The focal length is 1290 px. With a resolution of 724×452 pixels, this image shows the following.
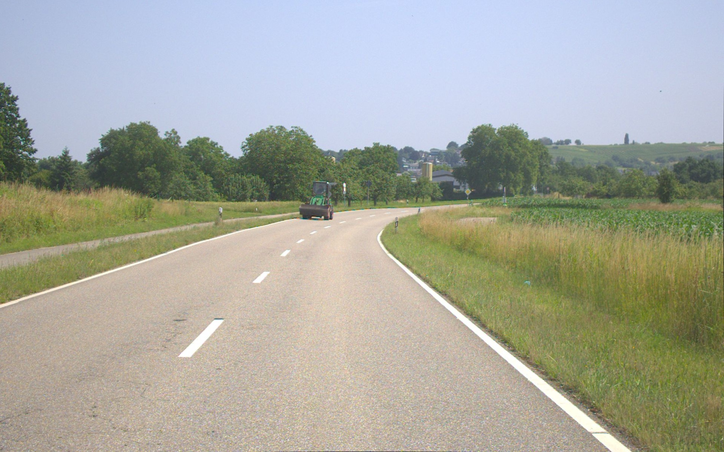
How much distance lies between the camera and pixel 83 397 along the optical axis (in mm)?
9989

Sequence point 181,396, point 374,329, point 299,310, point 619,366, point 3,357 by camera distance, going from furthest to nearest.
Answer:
point 299,310, point 374,329, point 3,357, point 619,366, point 181,396

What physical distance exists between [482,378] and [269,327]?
4858 mm

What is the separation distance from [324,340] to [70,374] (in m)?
3.83

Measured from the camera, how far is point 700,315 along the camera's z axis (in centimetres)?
1425

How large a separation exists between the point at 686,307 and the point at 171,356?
593 cm

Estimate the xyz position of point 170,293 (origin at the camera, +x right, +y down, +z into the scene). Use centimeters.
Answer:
(-306, 115, 2089)

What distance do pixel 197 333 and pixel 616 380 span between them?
6.04 metres

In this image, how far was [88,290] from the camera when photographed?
21.3 metres

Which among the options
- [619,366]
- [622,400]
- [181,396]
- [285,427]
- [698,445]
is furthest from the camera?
[619,366]

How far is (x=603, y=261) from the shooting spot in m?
20.3

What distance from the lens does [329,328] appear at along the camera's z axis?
51.7ft

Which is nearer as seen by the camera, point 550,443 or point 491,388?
point 550,443

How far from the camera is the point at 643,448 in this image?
26.9ft

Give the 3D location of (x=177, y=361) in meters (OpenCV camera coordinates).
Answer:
(-1.72, 1.32, 12.21)

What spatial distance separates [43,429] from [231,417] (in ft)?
4.33

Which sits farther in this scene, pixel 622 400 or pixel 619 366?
pixel 619 366

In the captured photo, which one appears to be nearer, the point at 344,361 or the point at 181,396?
the point at 181,396

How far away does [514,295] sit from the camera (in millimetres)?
20362

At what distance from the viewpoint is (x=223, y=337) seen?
14.5 metres

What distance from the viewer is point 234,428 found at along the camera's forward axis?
867 cm

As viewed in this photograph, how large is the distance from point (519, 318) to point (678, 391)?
6.14 metres

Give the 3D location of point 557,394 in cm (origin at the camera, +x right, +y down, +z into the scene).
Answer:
(161, 139, 1049)
